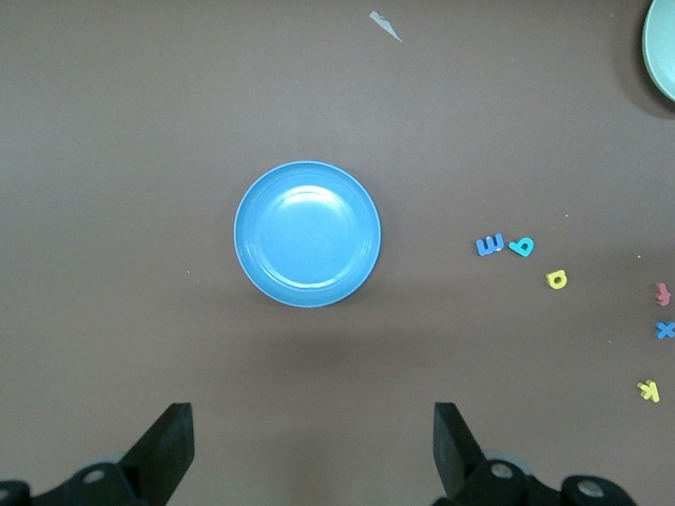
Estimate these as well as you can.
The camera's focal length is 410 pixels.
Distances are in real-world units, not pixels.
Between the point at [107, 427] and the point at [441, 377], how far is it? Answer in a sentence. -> A string stretched from the point at [441, 377] to the point at [107, 427] would measure 510 mm.
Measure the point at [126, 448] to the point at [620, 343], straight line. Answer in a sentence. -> The Euclidean distance from the point at [126, 448] to the point at [620, 343] measures 754 mm.
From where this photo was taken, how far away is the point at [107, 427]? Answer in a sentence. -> The range from the camera to the point at [107, 427] is 616 mm.
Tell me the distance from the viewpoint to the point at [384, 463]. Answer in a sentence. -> The camera's distance to the point at [384, 463] comes out to 618 mm.
